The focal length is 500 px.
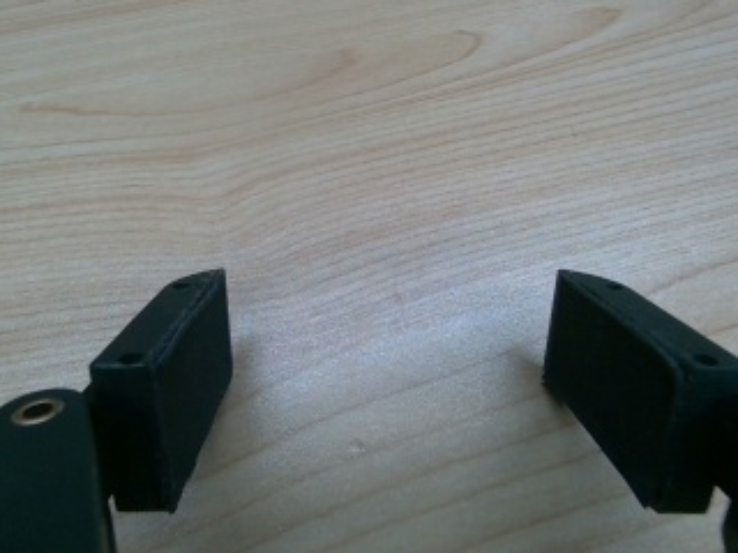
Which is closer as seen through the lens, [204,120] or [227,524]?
[227,524]

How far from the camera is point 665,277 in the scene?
121 millimetres

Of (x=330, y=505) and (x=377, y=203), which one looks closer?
(x=330, y=505)

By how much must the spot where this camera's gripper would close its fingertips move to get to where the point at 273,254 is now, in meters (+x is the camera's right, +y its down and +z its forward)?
(-0.026, -0.012, 0.005)

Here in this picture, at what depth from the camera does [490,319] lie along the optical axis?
0.113 meters

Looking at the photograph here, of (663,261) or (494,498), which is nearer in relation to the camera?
(494,498)

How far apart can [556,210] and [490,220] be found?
0.018 meters

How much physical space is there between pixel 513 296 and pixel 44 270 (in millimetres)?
109

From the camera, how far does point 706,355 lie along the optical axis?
0.063 metres

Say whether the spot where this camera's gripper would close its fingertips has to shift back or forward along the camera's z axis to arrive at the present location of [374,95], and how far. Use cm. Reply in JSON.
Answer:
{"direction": "forward", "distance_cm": 3.4}

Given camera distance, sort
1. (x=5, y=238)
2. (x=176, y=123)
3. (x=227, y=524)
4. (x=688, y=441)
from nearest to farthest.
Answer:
1. (x=688, y=441)
2. (x=227, y=524)
3. (x=5, y=238)
4. (x=176, y=123)

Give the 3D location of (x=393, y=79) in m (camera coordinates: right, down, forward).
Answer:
(0.007, -0.059, 0.151)

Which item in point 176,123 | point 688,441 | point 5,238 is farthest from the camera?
point 176,123

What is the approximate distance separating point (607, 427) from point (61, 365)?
0.341 feet

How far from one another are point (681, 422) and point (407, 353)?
5.4 centimetres

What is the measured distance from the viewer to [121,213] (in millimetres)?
121

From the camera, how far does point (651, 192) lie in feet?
0.440

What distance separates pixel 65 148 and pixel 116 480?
10.5 centimetres

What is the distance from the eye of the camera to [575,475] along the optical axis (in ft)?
0.321

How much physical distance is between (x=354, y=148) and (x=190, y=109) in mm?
49

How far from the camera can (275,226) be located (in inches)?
4.81

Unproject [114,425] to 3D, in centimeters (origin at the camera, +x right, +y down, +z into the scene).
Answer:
(-3.2, 1.8, 6.0)

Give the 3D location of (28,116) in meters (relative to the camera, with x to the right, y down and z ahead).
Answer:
(-0.098, -0.046, 0.136)

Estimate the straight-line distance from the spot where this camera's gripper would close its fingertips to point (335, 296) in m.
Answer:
0.011

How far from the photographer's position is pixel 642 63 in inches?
6.31

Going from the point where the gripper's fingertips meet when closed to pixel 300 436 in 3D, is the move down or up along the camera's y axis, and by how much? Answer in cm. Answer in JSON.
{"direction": "down", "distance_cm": 2.5}

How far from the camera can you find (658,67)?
0.524 feet
